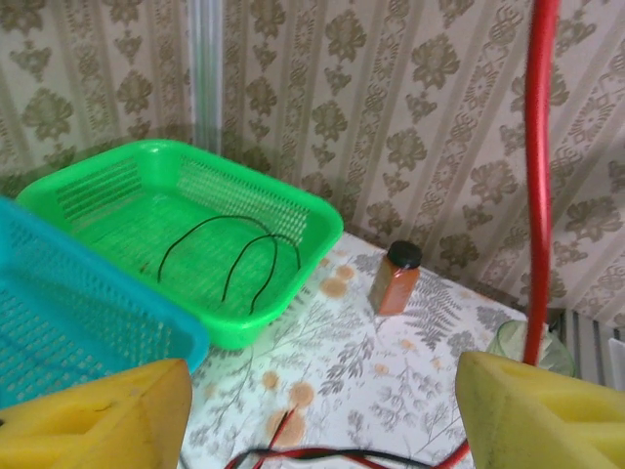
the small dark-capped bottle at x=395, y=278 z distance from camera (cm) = 48.9
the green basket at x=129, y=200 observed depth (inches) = 24.3
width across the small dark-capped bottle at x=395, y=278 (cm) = 4.9
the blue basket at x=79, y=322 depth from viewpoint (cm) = 43.3
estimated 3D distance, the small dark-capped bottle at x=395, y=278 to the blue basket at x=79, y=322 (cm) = 38.1
